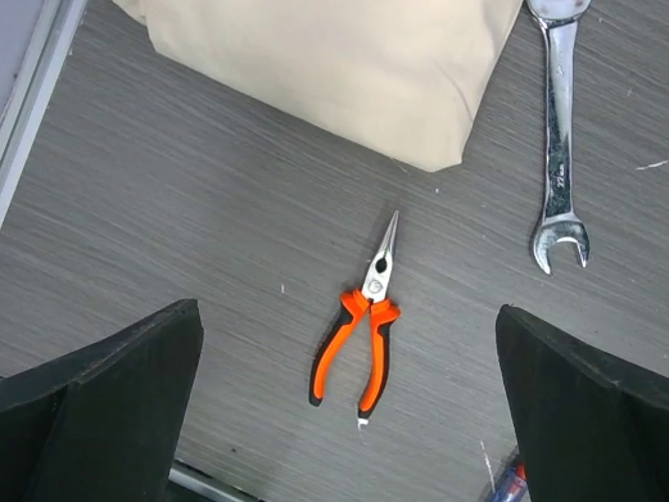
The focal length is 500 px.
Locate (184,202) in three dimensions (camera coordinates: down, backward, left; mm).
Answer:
(-37, -387, 114)

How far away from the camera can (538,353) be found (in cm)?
11.3

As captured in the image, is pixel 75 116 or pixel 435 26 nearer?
pixel 435 26

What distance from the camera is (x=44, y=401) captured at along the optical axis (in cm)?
7.7

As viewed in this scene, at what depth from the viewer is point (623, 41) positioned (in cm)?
35.2

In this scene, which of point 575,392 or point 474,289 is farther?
point 474,289

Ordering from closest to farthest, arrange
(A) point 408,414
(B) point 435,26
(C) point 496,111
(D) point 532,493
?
1. (D) point 532,493
2. (B) point 435,26
3. (C) point 496,111
4. (A) point 408,414

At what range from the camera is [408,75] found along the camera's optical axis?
13.01 inches

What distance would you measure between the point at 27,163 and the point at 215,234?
0.154 m

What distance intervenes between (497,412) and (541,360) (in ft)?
1.002

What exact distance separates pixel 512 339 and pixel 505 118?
272 mm

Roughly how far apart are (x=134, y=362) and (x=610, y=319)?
14.58 inches

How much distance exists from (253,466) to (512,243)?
0.271 metres

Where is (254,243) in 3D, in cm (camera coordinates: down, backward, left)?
(-0.6, -38.6, 6.0)

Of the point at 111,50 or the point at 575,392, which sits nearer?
the point at 575,392

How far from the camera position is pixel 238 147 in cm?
37.9

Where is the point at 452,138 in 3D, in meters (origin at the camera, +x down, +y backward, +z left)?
(-0.076, -0.334, -0.079)

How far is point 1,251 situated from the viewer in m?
0.401

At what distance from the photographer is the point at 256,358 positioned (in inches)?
15.61

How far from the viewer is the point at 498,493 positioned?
15.33 inches

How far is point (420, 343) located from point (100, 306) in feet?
0.827

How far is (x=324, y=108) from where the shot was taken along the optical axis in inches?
13.53

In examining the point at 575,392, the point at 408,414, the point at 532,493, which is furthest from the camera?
the point at 408,414
